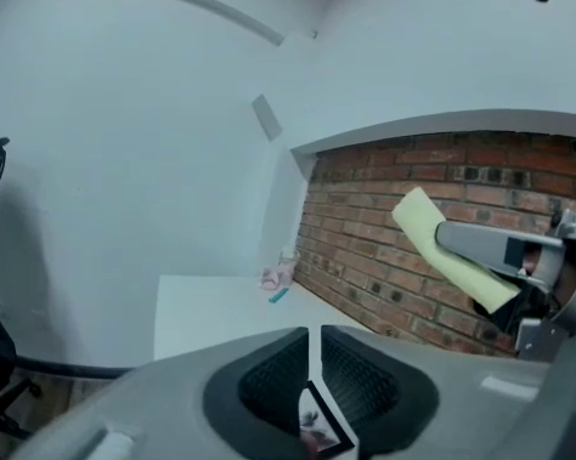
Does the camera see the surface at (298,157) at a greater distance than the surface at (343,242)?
Yes.

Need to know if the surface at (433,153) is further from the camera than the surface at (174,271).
No.

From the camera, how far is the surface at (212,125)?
82.4 centimetres.

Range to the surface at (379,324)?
51.4 centimetres.

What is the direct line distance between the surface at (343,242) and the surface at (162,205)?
80.6 centimetres.

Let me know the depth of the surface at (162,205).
76.5 centimetres.

